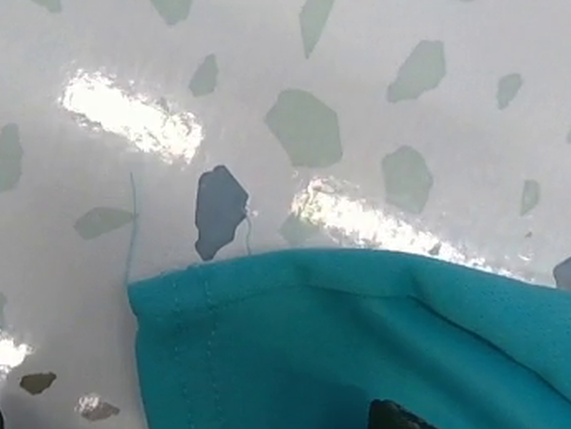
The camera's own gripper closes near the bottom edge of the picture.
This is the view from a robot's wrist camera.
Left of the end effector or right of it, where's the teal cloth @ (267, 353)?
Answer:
right
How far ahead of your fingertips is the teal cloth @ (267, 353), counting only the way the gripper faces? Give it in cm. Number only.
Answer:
1.3
